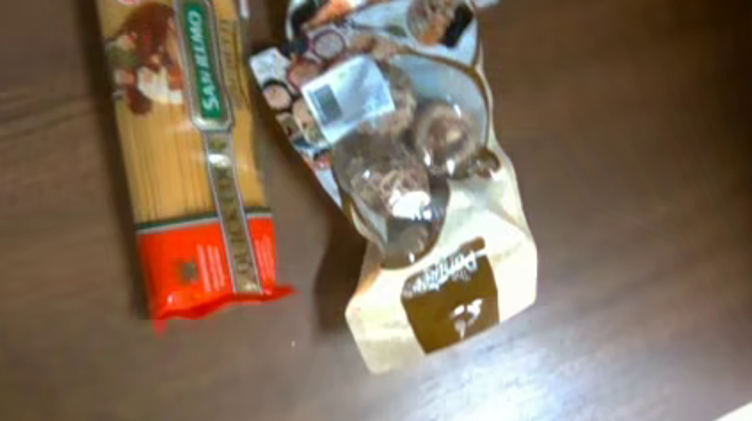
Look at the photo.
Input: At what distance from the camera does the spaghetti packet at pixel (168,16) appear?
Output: About 320 mm.
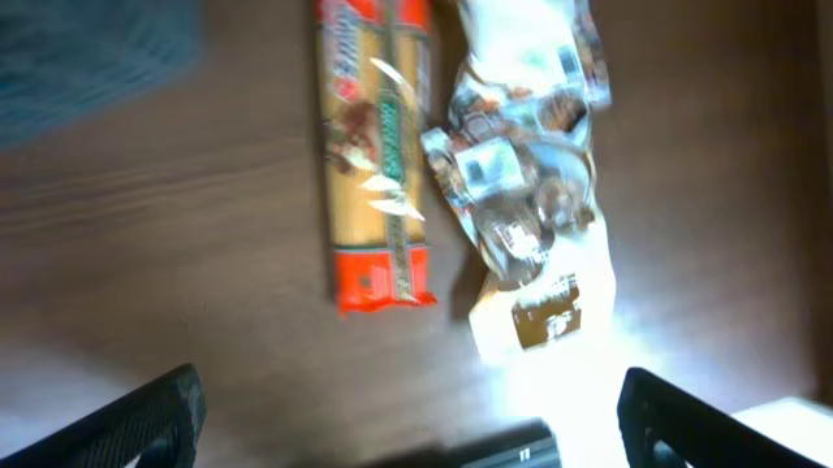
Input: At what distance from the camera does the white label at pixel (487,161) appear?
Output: About 372 mm.
